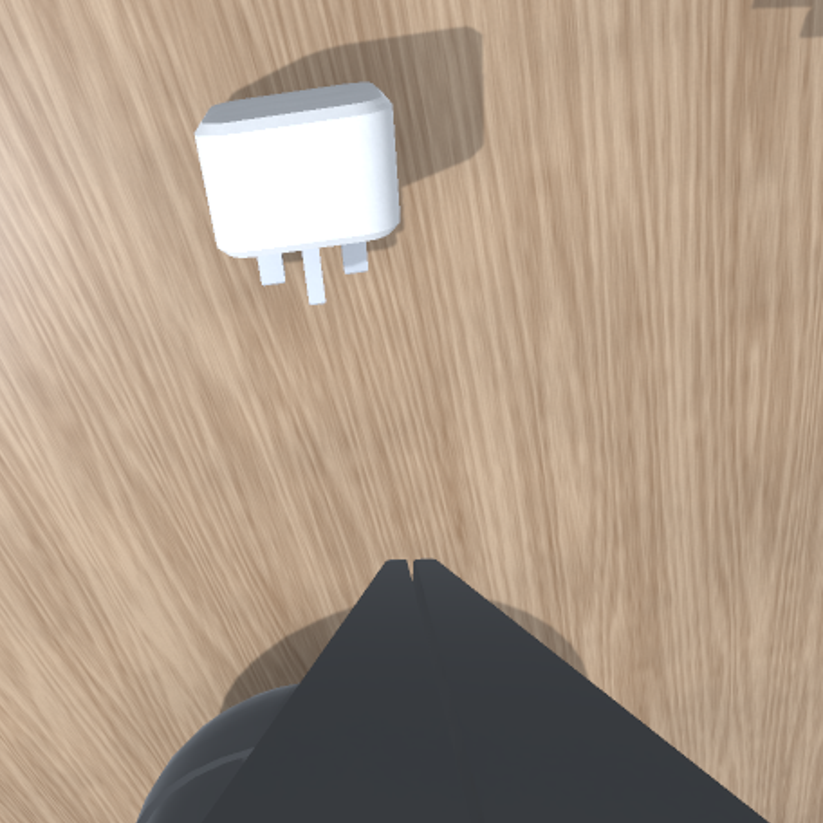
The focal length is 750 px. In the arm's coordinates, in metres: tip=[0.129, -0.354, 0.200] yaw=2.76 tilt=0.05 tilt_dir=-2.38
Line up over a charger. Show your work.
Charger: at (302, 177)
Going straight down, the gripper lands at: (336, 223)
Error right in the picture ~ -0.009 m
Error up in the picture ~ 0.020 m
Picture right, in the arm's axes = (cos(yaw), sin(yaw)) = (cos(2.76), sin(2.76)) = (-0.928, 0.372)
Picture up, in the arm's axes = (-sin(yaw), cos(yaw)) = (-0.372, -0.928)
Move = error right * picture right + error up * picture up = -0.009 * (-0.928, 0.372) + 0.020 * (-0.372, -0.928) = (0.001, -0.022) m
Goal = tip + move = (0.129, -0.354) + (0.001, -0.022) = (0.130, -0.376) m
Distance to move = sqrt(0.001**2 + (-0.022)**2) = 0.022 m
Lined up before the move (within 0.02 m)? 0.022 >= 0.02, so no
